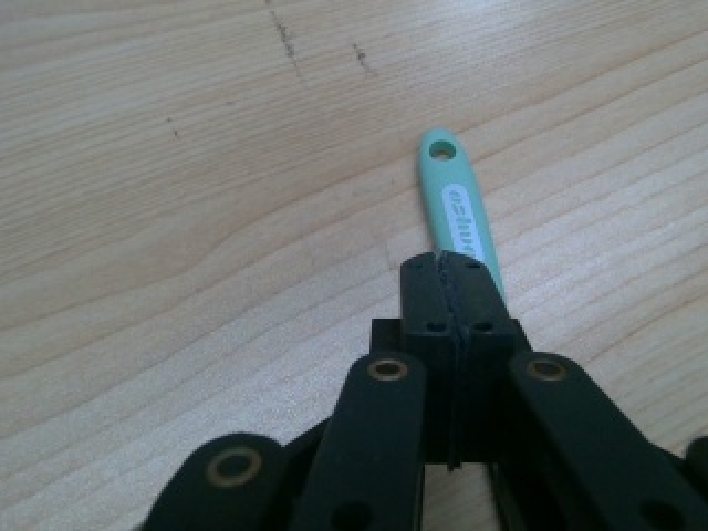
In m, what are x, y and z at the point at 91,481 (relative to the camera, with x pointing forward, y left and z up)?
(0.113, 0.059, -0.049)

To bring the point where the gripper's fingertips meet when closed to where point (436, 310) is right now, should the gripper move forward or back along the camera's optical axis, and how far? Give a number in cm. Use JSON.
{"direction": "back", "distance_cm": 3.0}

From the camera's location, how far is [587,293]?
0.401ft

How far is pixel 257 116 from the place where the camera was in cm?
15.2

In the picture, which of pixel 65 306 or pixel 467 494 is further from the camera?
pixel 65 306

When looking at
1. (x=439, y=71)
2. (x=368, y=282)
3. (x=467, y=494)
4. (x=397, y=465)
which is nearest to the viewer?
(x=397, y=465)

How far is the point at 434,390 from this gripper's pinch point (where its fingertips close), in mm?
37

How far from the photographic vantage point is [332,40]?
16.3 centimetres

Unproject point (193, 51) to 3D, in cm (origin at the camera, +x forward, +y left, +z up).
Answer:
(16.4, 5.3, 7.1)

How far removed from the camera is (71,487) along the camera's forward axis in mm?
112

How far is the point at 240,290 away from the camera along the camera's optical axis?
0.129m

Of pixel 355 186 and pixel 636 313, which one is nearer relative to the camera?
pixel 636 313

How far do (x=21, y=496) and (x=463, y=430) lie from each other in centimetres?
10.1

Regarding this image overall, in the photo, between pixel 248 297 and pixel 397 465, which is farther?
pixel 248 297

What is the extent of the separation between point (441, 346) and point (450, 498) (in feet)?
0.154

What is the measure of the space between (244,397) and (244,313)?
0.021 metres

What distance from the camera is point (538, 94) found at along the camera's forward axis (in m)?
0.149

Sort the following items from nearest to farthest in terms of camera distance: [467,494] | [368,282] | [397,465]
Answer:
[397,465]
[467,494]
[368,282]

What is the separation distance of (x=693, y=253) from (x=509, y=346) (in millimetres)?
86

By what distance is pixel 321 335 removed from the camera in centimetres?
12.3

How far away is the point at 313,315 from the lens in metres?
0.125

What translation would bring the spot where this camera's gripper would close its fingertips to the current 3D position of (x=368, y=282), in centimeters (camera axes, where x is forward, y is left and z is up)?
(1.5, 1.4, 0.3)

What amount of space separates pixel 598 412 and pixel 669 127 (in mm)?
122

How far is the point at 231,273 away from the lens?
5.16 inches

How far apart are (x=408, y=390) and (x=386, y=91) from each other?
0.370ft

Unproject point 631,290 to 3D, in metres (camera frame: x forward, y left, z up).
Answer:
(0.122, -0.074, -0.007)

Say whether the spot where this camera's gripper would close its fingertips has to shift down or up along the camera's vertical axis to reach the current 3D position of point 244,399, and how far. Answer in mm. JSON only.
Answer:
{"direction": "down", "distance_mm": 25}
